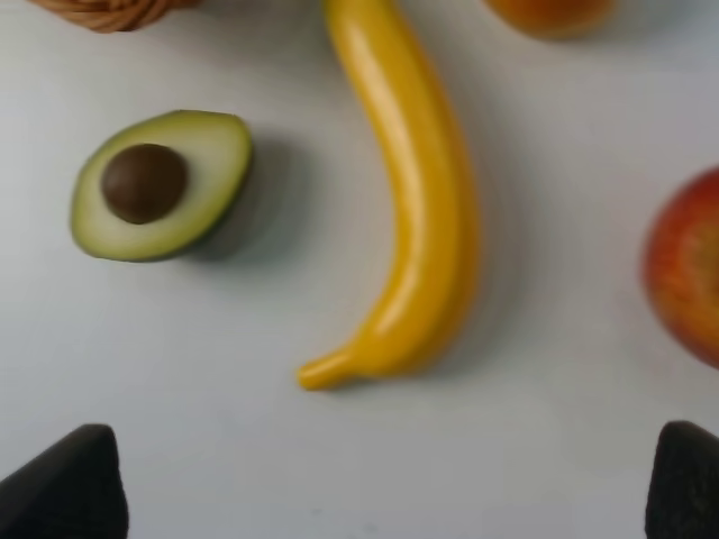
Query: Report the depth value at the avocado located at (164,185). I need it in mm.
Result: Roughly 296 millimeters from the viewpoint.
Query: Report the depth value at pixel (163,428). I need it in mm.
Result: Roughly 337 millimeters from the viewpoint.
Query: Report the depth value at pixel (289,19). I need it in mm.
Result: Roughly 330 millimeters from the viewpoint.
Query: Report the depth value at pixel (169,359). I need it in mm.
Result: Roughly 337 millimeters from the viewpoint.
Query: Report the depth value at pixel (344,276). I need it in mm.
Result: Roughly 322 millimeters from the viewpoint.
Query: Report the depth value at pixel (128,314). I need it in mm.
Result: Roughly 341 millimeters from the viewpoint.
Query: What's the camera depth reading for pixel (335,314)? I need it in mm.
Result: 322 millimeters or so.
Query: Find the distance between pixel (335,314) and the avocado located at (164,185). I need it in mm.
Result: roughly 97 millimeters
